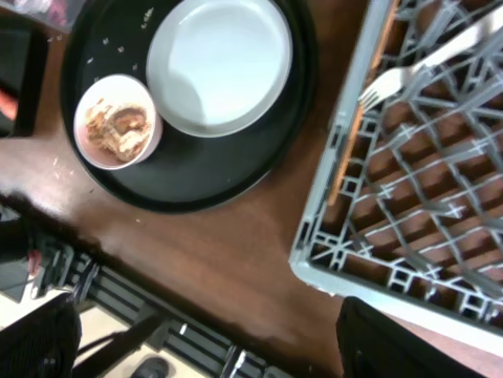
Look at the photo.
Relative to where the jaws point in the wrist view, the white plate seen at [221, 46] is 5.6 cm up.
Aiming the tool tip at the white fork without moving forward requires 18.8 cm to the right and 3.0 cm up.
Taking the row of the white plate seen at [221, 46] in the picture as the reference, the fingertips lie below it.
